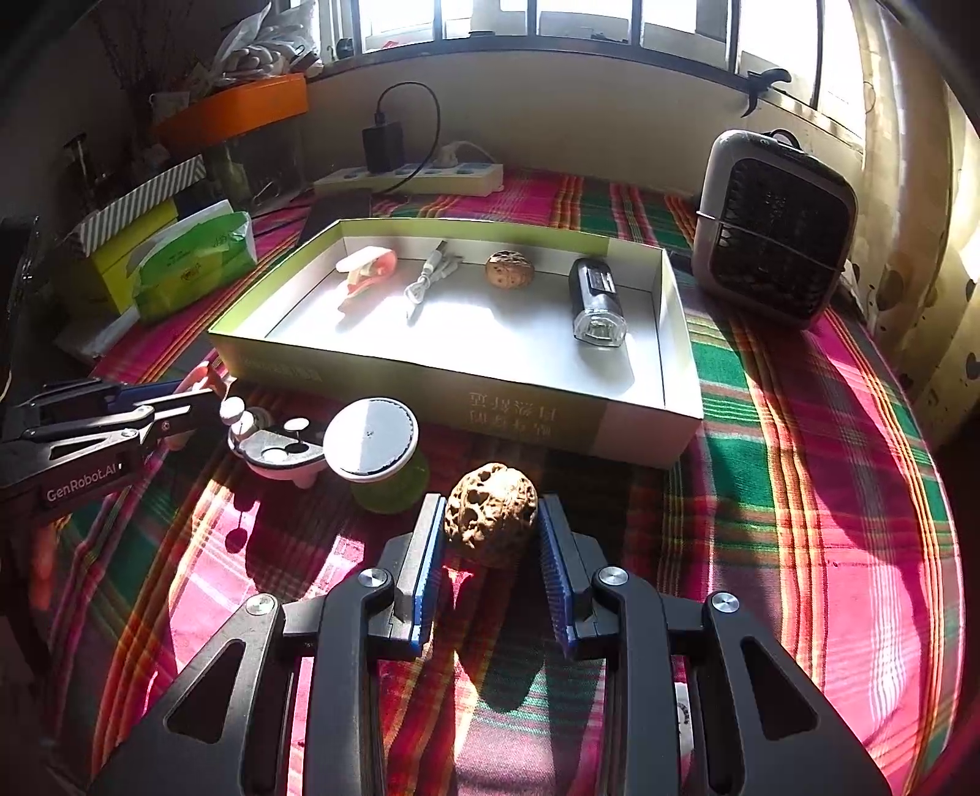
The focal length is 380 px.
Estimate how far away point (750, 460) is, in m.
0.148
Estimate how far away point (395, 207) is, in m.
0.362
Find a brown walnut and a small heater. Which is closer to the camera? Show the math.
Brown walnut: at (490, 521), depth ~ 10.3 cm
Small heater: at (775, 226), depth ~ 17.2 cm
Comparison: 10.3 < 17.2
Answer: brown walnut
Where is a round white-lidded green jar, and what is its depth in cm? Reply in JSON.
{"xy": [373, 453], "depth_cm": 12.0}
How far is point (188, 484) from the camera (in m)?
0.146
